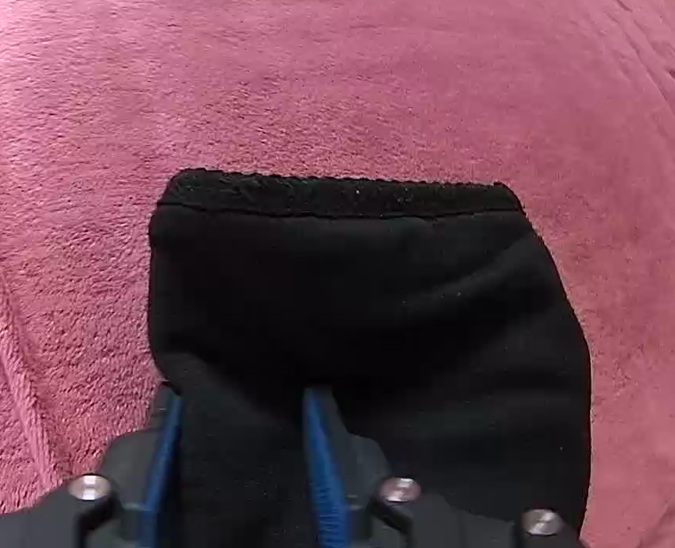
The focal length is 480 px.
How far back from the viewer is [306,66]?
0.528 ft

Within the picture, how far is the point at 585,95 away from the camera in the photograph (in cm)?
21.8

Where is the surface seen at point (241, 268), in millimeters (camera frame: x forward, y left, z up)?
(107, 22, 1)

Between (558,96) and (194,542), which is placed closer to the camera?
(194,542)

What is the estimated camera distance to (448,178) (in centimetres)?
16.2

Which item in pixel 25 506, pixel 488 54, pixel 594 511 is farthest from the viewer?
pixel 488 54

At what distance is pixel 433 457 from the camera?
121mm

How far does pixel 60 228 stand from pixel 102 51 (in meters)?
0.07

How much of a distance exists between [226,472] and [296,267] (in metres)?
0.05

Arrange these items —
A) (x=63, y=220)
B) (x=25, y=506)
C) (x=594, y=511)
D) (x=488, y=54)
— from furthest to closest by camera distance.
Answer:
1. (x=488, y=54)
2. (x=594, y=511)
3. (x=63, y=220)
4. (x=25, y=506)

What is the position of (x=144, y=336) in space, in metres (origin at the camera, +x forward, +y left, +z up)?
(0.112, 0.048, -0.016)

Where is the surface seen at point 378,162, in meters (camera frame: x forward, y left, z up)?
(0.155, -0.014, 0.036)

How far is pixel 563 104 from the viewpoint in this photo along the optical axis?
0.677 feet

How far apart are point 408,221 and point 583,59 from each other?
0.21 metres

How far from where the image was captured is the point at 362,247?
110 mm

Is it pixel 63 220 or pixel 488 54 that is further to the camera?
pixel 488 54

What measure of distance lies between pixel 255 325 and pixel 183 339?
0.02 m

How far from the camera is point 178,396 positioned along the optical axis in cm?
10.7

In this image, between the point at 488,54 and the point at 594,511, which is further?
the point at 488,54

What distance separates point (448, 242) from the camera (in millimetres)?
116

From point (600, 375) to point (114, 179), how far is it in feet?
0.59

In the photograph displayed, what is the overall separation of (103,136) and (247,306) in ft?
0.23

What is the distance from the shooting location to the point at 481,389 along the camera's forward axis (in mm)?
124
